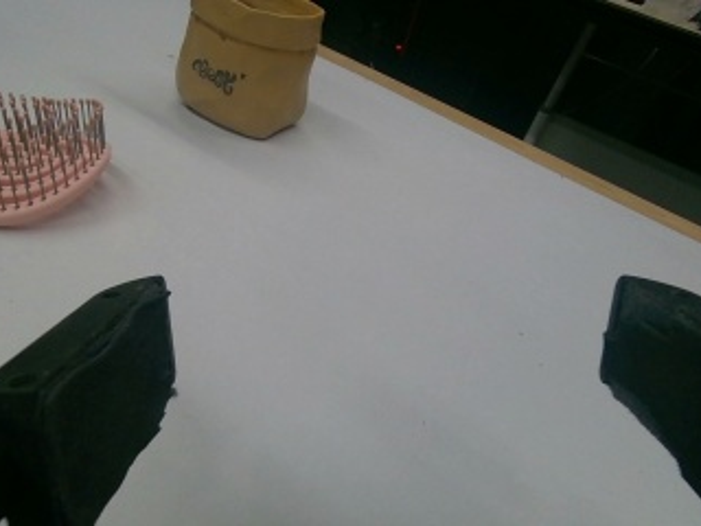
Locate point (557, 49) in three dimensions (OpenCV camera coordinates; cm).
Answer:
(63.7, -65.9, 146.4)

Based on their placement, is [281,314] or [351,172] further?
[351,172]

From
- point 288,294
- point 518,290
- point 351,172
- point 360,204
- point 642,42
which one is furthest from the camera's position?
point 642,42

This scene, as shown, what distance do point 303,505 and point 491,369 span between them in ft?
0.33

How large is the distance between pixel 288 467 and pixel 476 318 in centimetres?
11.7

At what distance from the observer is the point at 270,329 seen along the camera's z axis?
0.19 meters

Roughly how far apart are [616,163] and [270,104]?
157.8 centimetres

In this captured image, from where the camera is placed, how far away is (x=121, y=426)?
2.85 inches

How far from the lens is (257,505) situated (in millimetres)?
138

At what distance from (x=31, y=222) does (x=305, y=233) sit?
0.12m

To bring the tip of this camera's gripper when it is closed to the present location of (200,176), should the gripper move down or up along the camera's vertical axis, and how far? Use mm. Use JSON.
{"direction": "up", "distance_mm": 54}

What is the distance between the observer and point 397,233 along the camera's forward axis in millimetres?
265

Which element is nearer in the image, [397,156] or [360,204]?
[360,204]

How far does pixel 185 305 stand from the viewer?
0.19 metres

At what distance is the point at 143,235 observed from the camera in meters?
0.21

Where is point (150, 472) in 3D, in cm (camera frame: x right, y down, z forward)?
(-5.8, 6.1, 13.7)

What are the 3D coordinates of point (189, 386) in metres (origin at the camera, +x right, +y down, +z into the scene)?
(-0.055, 0.042, 0.161)

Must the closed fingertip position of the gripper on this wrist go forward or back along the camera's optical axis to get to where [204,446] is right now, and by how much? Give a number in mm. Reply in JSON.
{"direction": "forward", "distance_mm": 35}

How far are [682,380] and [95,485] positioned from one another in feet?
0.29

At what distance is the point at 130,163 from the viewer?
0.25 m

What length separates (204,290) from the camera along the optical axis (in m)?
0.20

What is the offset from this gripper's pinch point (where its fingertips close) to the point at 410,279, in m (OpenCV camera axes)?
(0.022, 0.002, 0.124)

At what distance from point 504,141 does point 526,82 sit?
124.3cm

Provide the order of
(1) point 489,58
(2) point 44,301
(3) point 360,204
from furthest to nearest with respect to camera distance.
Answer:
(1) point 489,58 → (3) point 360,204 → (2) point 44,301

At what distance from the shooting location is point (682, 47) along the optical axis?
2.952ft

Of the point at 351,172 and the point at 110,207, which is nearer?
the point at 110,207

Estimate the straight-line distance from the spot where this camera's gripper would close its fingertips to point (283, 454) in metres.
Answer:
0.07
